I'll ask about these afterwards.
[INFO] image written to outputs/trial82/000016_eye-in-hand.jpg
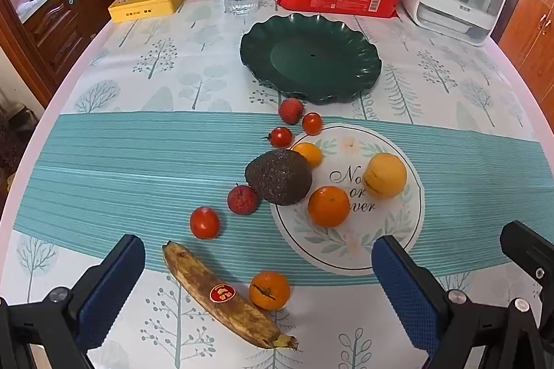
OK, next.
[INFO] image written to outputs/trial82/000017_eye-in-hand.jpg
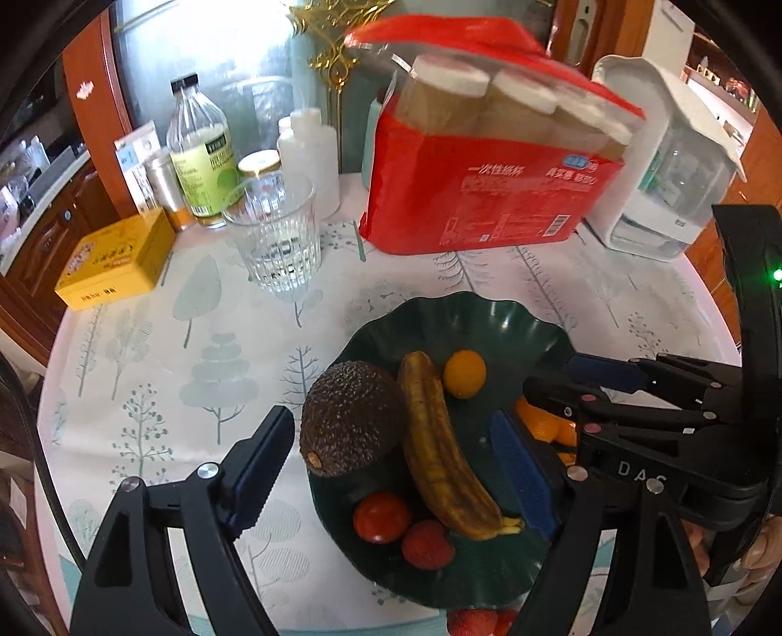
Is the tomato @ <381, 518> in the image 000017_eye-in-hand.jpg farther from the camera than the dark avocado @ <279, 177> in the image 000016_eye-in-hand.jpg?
No.
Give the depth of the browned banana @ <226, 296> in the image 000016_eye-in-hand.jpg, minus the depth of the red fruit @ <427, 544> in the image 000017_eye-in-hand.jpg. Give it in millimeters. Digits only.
87
